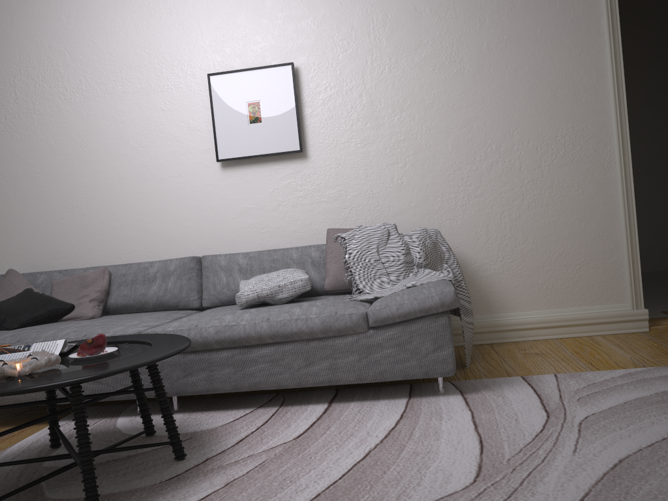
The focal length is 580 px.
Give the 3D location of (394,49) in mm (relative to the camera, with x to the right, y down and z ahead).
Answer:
(237, -1288, 3688)

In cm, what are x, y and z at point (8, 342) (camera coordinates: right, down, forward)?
(-172, 45, 285)

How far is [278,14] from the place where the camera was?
377 cm

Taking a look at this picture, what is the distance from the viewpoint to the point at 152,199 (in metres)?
3.92

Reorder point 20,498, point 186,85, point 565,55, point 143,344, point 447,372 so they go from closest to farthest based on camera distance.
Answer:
point 20,498
point 143,344
point 447,372
point 565,55
point 186,85

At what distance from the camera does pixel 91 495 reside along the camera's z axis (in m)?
1.80

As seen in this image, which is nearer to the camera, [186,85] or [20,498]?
[20,498]

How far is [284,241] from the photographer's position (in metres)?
3.83

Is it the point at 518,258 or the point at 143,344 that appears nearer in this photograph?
the point at 143,344

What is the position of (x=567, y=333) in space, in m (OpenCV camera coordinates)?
(1.32, 0.52, 3.62)

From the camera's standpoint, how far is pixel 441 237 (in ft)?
11.2

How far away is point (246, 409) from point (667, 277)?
201 inches

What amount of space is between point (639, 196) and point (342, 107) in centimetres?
455

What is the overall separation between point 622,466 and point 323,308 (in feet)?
4.71

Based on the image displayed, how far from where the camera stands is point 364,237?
10.8ft

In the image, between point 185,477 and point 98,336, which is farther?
point 98,336

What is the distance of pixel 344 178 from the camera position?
376cm

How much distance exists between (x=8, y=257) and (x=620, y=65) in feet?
14.0

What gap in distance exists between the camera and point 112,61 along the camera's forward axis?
391cm

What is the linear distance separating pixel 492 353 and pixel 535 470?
1672mm

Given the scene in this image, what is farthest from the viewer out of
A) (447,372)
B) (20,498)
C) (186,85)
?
(186,85)

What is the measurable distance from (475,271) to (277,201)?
1366mm

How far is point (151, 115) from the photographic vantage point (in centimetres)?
389
